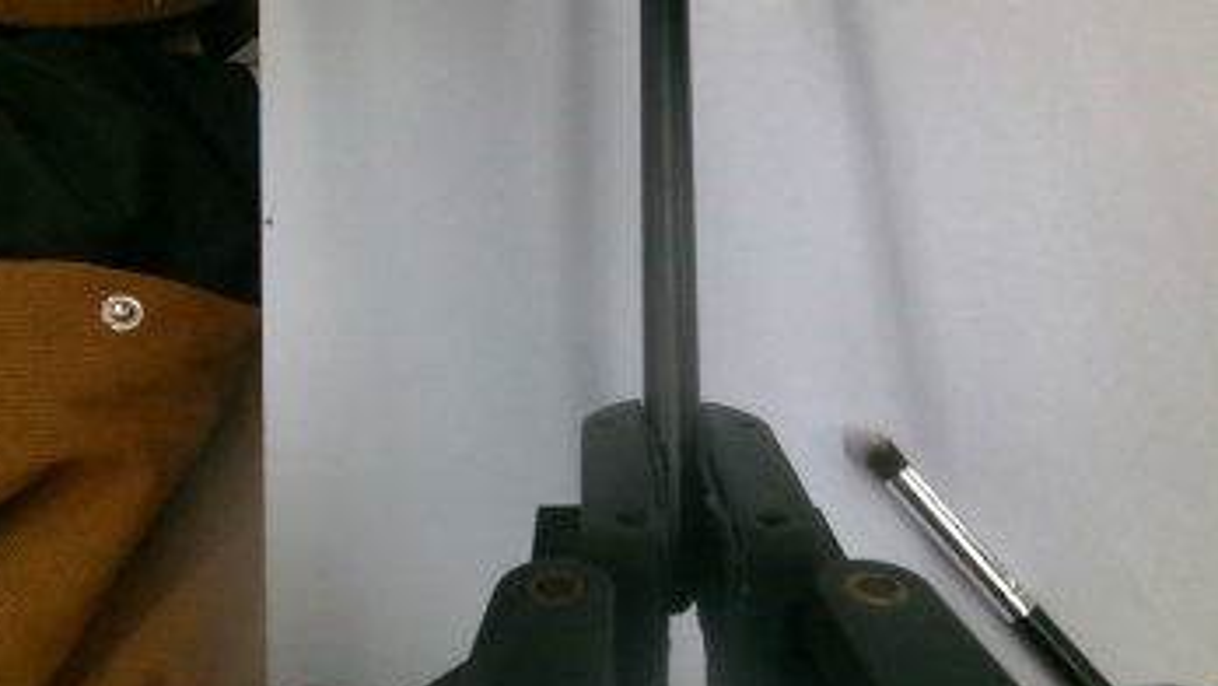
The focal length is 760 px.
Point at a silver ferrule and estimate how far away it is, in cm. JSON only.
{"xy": [918, 498], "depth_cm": 17.5}
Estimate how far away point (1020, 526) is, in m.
0.175
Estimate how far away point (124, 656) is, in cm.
23.1
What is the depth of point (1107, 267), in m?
0.181
